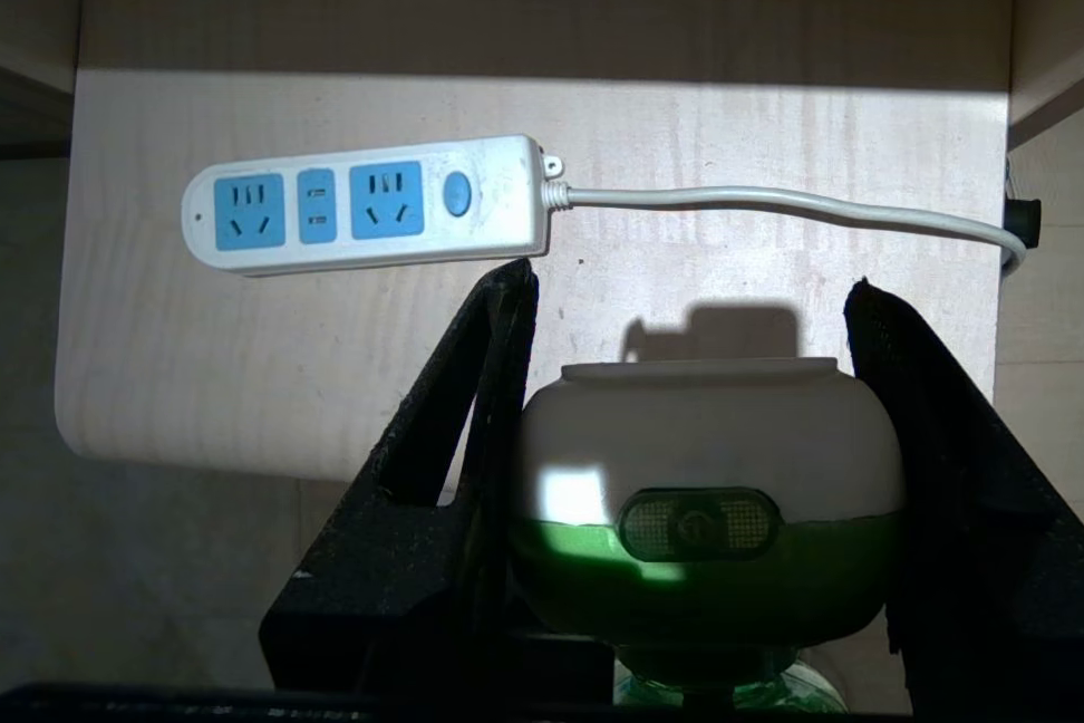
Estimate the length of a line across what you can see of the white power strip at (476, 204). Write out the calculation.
Real span ≈ 31.2 cm
Edges: (182, 205), (855, 204)
Span in pixels = sqrt((855 - 182)^2 + (205 - 204)^2) = 673 px
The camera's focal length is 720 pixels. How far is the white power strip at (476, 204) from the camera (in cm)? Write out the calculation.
Distance = focal length * real span / span in pixels = 720 * 31.2 / 673 = 33.4 cm
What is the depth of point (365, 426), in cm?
36.7
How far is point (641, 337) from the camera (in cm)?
35.4
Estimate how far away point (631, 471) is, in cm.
7.8
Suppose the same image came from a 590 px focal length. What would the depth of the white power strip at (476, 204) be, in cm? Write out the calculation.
Distance = focal length * real span / span in pixels = 590 * 31.2 / 673 = 27.4 cm
